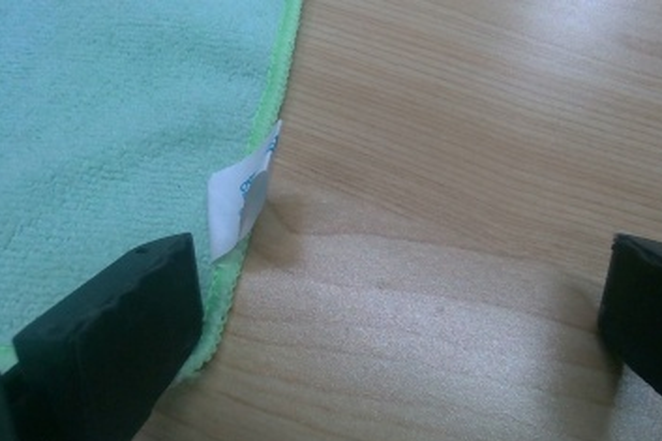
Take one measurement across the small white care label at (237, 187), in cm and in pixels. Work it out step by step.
True span ≈ 1.5 cm
Endpoints: (209, 182), (266, 194)
Span in pixels = √((266 − 209)² + (194 − 182)²) = 58 px
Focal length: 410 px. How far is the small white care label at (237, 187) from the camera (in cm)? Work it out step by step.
Distance from the camera = focal length × true span ÷ span in pixels = 410 × 1.5 ÷ 58 = 10.6 cm
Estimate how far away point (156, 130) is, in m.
0.12
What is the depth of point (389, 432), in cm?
8.9
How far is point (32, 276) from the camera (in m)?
0.10
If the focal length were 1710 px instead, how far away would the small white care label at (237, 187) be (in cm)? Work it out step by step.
Distance from the camera = focal length × true span ÷ span in pixels = 1710 × 1.5 ÷ 58 = 44.2 cm
